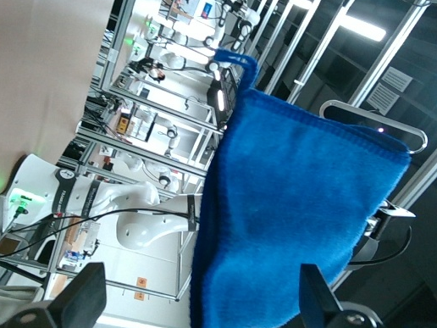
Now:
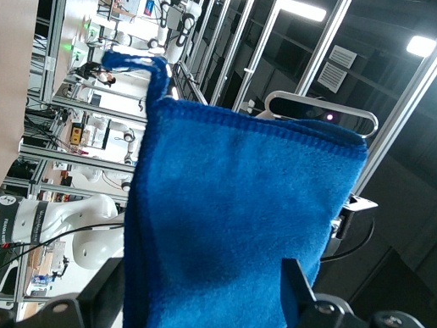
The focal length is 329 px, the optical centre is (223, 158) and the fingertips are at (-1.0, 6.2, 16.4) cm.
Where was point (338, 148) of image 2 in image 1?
[383, 152]
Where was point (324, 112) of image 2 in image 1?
[376, 124]
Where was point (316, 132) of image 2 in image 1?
[366, 136]
